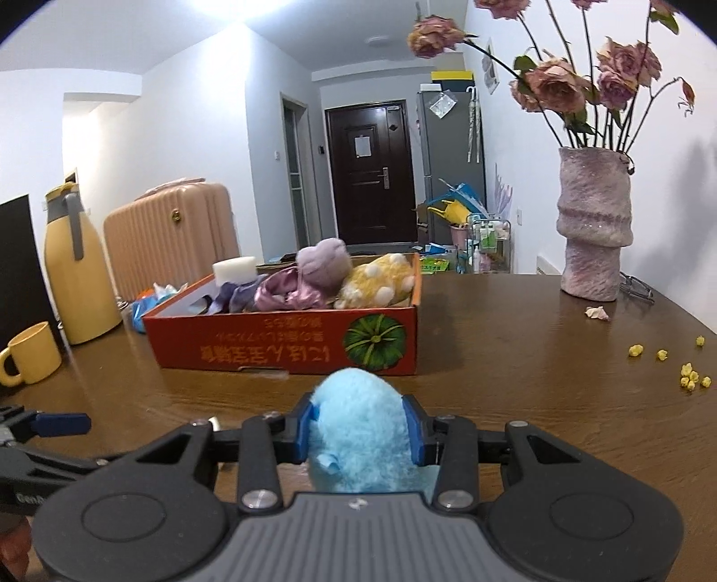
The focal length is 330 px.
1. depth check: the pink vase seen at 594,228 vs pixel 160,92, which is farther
pixel 160,92
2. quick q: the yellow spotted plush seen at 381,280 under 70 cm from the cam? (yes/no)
yes
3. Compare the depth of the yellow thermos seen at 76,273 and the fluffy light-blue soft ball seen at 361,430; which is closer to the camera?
the fluffy light-blue soft ball
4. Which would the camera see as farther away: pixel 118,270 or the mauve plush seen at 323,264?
pixel 118,270
